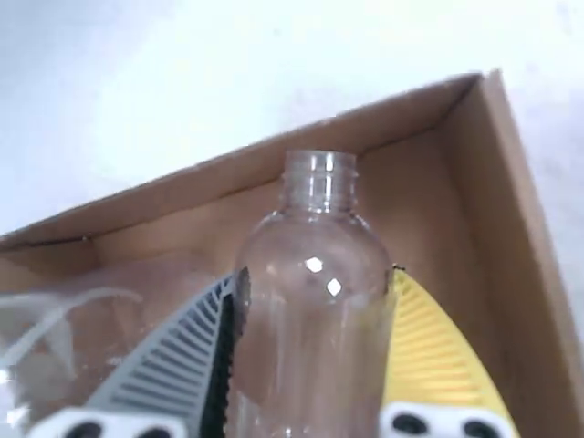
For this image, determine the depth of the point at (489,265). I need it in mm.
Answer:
139 millimetres.
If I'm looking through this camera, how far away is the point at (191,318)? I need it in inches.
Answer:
4.1 inches.
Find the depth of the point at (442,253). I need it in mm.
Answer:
155 millimetres.
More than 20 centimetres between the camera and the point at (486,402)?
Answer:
Nope.
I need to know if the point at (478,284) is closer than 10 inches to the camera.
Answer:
Yep.
